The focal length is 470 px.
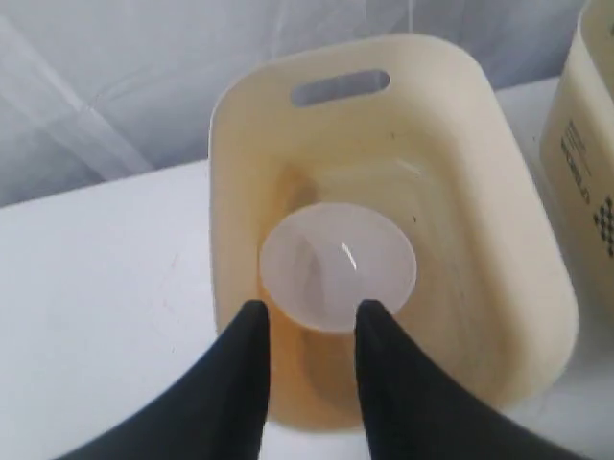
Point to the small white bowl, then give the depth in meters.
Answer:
(337, 264), 0.400 meters

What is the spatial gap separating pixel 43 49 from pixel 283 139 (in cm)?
21.5

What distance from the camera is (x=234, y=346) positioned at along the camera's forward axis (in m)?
0.091

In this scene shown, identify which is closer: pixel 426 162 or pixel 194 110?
pixel 426 162

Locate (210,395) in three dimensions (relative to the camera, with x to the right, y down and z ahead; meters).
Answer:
(-0.015, 0.030, 0.075)

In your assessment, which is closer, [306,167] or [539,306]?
[539,306]

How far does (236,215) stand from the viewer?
1.026 ft

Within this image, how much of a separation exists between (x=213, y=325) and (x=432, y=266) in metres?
0.191

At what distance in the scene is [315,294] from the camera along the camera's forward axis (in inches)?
15.23

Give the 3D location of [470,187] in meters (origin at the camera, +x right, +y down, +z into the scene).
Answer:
(0.122, -0.016, 0.351)

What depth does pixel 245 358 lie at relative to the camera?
8.7cm

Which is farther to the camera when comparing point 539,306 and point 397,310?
point 397,310

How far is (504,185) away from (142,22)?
306 mm

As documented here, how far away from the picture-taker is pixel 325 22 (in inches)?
16.34

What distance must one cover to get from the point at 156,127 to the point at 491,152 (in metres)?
0.344

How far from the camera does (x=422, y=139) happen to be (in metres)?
0.395

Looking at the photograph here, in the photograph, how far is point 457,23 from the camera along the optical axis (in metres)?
0.440

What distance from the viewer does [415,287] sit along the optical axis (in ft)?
1.278
